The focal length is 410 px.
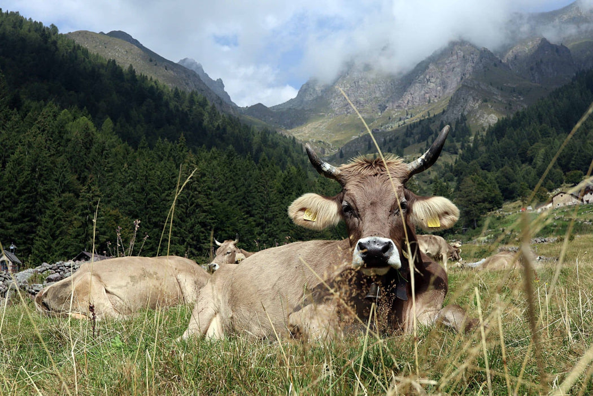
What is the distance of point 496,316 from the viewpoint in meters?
2.04

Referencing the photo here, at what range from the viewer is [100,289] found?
322 inches

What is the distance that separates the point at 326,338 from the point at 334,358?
0.39m

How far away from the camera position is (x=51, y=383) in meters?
2.62

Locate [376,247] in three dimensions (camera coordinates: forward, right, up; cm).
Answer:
(358, 70, -43)

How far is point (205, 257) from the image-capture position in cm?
2469

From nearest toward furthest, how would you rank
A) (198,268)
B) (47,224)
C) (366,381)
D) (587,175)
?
(587,175), (366,381), (198,268), (47,224)

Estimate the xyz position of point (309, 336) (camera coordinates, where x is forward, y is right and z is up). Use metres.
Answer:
(3.96, 0.12, -1.32)

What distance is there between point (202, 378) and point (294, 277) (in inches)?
94.1

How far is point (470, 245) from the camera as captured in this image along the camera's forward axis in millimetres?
47156

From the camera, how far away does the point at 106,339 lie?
151 inches

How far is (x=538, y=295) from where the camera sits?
3947 millimetres

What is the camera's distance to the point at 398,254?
3.65 metres

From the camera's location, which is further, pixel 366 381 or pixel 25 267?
pixel 25 267

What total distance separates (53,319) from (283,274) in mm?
3362

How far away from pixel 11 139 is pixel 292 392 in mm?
89100

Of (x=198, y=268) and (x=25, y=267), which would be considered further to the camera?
(x=25, y=267)

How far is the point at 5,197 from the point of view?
57.4m

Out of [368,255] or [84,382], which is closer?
[84,382]

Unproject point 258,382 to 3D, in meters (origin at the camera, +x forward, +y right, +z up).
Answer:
(2.48, -0.23, -1.11)

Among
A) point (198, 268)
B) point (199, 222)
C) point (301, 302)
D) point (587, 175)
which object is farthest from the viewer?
point (199, 222)

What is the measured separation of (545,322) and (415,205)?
182 centimetres

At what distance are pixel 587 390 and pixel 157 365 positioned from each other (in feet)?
8.36
